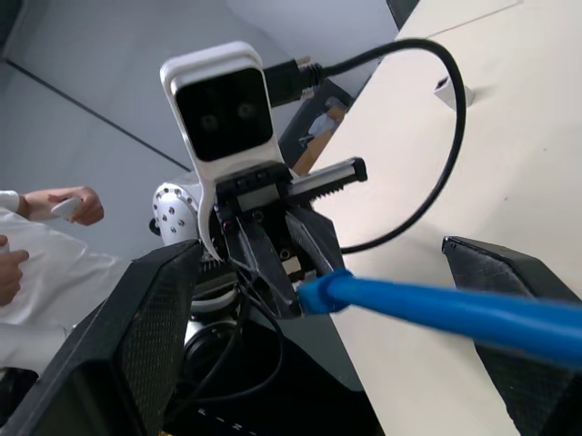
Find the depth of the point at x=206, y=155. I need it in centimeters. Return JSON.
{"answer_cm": 16}
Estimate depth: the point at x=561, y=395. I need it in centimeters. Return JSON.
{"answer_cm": 6}
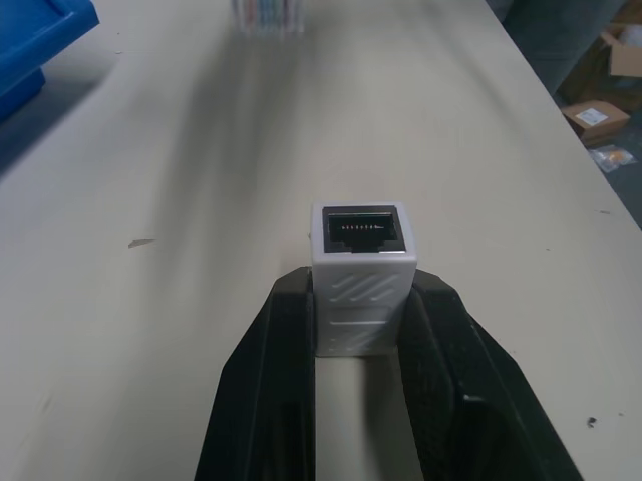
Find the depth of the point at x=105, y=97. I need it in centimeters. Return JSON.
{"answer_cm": 17}
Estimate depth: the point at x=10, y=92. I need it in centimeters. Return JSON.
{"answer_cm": 15}
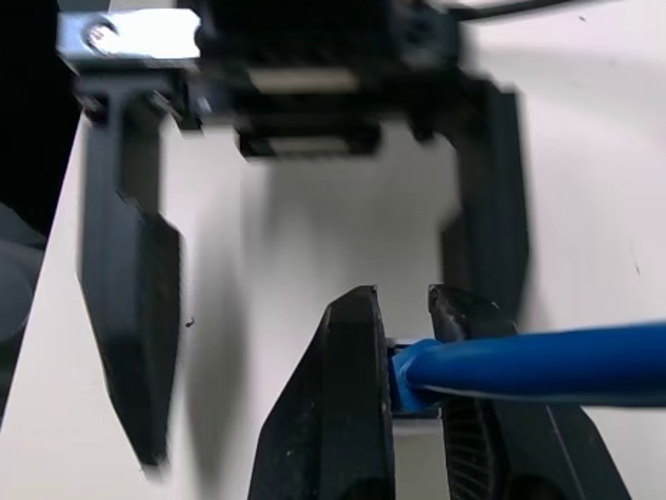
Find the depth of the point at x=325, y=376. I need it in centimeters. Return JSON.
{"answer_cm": 7}
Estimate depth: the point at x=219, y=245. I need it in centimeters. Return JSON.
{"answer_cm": 16}
